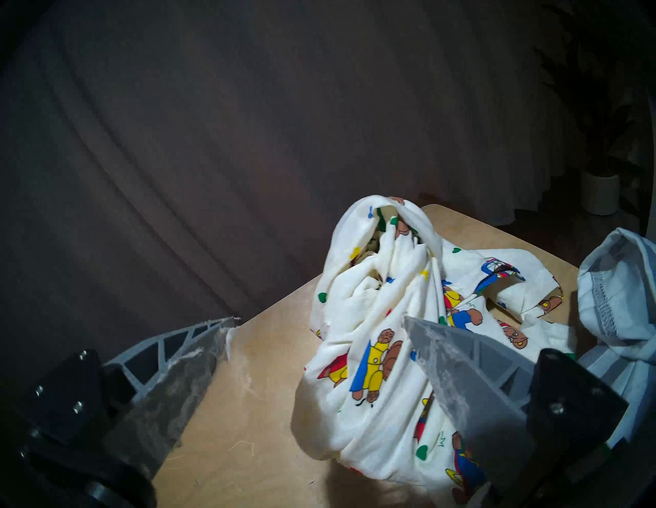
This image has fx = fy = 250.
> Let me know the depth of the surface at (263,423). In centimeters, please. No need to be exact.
23 centimetres
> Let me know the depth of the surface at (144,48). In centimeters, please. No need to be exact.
53 centimetres
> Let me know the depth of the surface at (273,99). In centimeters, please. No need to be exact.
70 centimetres
